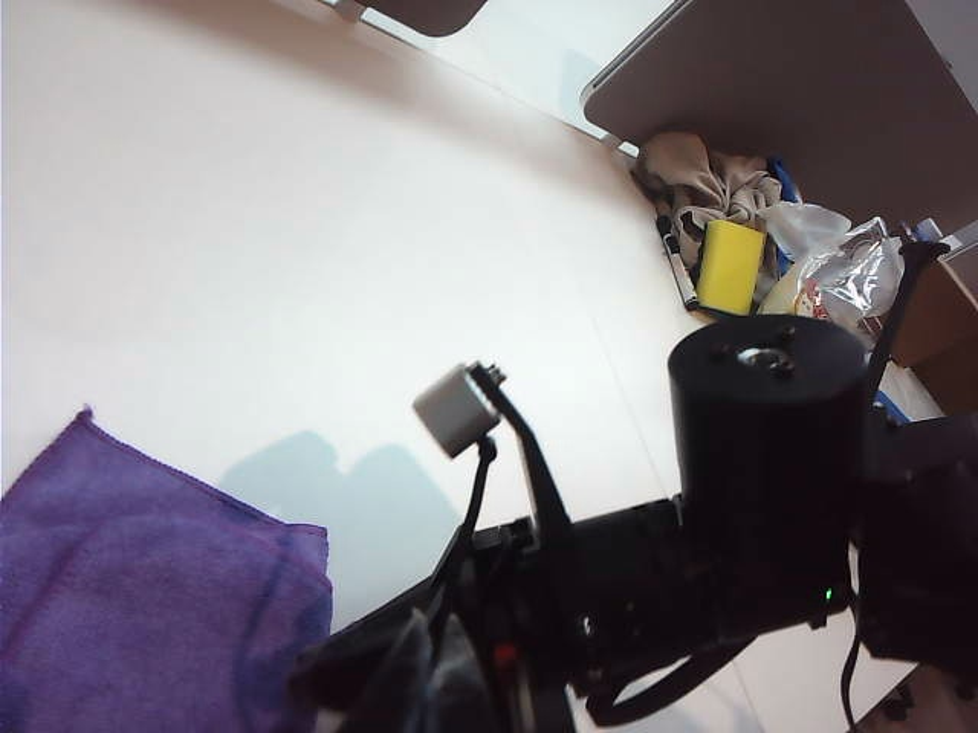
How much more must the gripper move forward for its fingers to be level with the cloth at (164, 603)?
13.8 cm.
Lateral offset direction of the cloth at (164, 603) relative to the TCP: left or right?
I'd say left.
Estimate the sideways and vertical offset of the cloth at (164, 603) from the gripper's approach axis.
Move 13.1 cm left and 14.4 cm down.
